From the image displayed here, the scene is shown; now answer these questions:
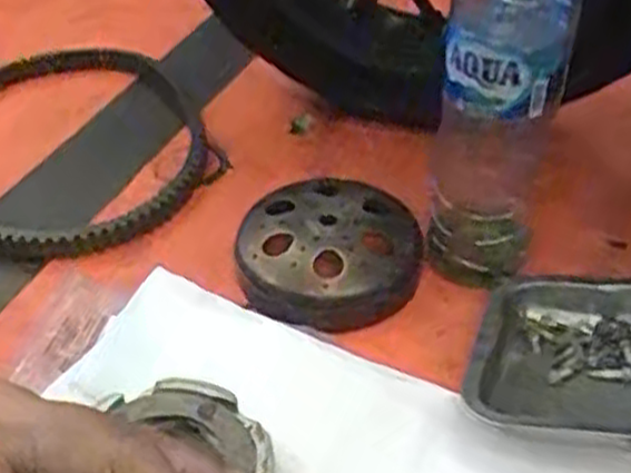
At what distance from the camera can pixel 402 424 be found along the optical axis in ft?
2.05

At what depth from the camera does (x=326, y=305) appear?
0.71m

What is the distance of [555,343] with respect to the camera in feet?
2.24

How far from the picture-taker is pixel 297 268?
0.72 meters

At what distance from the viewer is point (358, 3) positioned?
981 mm

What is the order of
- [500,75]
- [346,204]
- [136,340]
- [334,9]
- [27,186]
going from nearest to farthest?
[500,75] < [136,340] < [346,204] < [334,9] < [27,186]

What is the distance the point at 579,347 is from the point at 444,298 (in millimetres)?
126

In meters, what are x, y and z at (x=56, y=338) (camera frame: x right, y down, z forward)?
(-0.215, 0.085, 0.718)

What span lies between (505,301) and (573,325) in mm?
55

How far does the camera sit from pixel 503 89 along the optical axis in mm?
619

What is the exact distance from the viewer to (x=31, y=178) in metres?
1.13

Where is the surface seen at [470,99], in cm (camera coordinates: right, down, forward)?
(11.4, -10.1, 65.0)

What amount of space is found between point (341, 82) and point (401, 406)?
17.31 inches

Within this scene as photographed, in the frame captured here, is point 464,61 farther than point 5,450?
Yes

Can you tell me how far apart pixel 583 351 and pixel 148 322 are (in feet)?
1.11

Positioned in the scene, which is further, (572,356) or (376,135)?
(376,135)

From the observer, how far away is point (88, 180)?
1089mm

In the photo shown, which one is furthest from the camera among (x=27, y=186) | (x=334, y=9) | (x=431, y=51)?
(x=27, y=186)

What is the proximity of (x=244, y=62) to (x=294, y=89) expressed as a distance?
3.16 inches

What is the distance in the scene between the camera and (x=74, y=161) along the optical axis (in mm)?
1101

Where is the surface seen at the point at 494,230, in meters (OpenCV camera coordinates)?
(0.146, -0.004, 0.718)

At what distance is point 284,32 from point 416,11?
0.18 m
